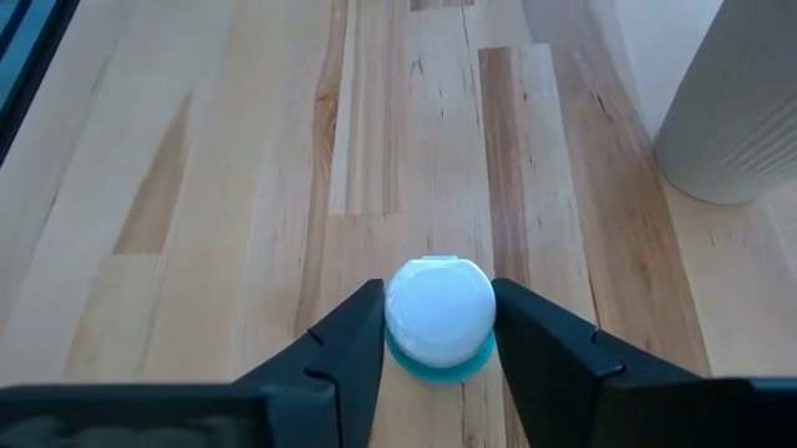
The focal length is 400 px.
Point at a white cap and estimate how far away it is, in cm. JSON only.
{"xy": [441, 294], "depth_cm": 9.6}
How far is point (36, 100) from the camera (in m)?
0.287
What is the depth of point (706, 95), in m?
0.159
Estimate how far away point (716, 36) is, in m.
0.147
